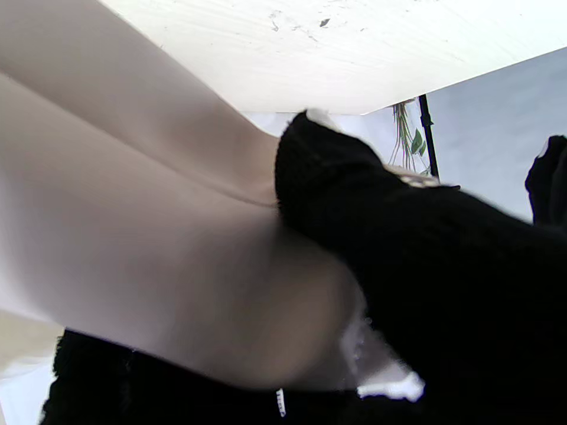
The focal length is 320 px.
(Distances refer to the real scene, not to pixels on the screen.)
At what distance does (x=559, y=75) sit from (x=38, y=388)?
1367mm

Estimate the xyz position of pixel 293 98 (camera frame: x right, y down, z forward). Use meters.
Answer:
(0.017, -0.205, 0.581)

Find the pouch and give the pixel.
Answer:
[128, 248]

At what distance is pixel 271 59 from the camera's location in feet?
1.25

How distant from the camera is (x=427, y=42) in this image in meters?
0.45

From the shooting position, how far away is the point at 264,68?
40.7 cm

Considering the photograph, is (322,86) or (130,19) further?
(322,86)

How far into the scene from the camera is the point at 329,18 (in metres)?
0.32

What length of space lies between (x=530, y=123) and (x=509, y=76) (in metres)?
0.16

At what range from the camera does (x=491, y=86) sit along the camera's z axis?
3.535 ft

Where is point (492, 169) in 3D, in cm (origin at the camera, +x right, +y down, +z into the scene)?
(67.8, -14.1, 110.5)

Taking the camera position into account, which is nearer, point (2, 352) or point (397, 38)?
point (2, 352)

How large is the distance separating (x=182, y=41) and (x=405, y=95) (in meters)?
0.61

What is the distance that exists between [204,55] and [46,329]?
34.9cm

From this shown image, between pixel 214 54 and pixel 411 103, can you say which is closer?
pixel 214 54

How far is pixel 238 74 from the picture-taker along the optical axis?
1.334ft

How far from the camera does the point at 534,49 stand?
60.6 centimetres

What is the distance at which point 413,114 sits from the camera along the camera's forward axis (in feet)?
3.23
